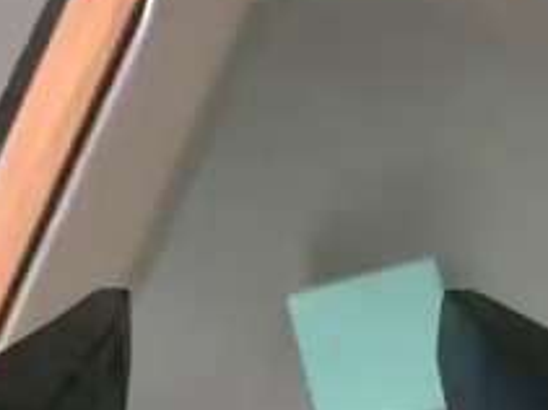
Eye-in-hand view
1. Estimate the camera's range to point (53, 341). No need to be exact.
9 cm
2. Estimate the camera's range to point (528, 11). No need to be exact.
19 cm
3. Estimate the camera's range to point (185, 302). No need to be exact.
20 cm
